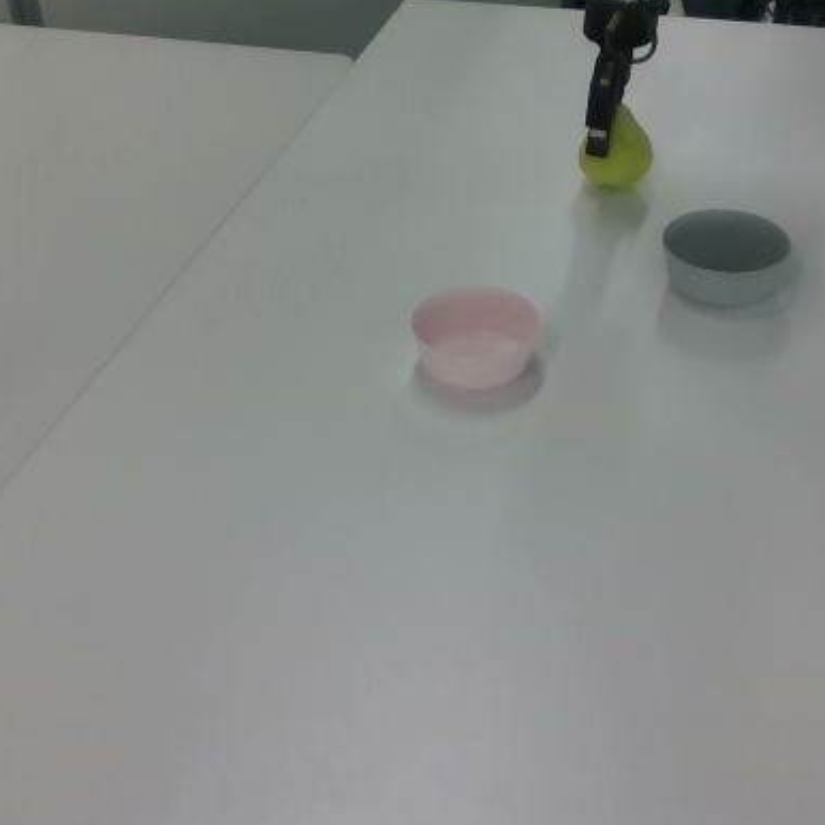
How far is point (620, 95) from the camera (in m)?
1.350
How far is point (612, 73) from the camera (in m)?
1.322
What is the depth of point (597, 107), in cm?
133.0
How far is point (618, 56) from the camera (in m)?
1.318
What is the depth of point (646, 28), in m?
1.306
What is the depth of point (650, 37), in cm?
131.8
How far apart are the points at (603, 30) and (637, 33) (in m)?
0.034
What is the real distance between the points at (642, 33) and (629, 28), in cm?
1.6
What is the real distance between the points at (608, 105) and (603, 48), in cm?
5.8
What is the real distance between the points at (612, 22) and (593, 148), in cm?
14.1
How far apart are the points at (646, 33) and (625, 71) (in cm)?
4.8
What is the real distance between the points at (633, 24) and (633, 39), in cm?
1.6
